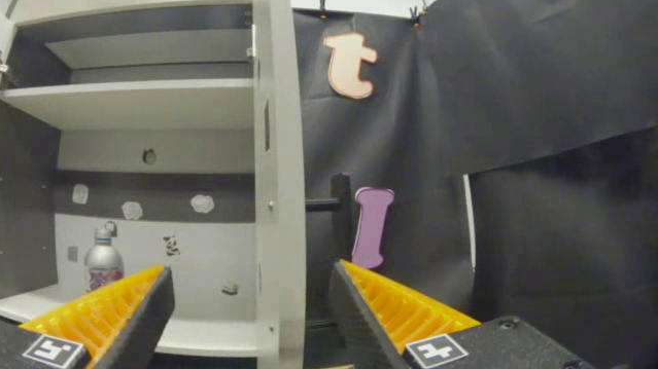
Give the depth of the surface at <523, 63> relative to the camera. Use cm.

It's about 77.7 cm away.

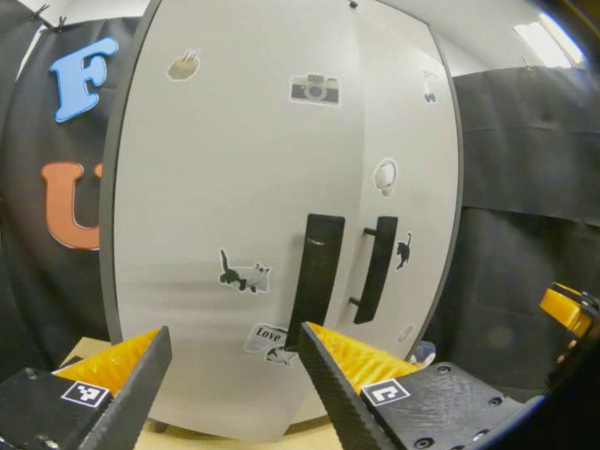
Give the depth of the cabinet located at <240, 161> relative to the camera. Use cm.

It's about 25.0 cm away.

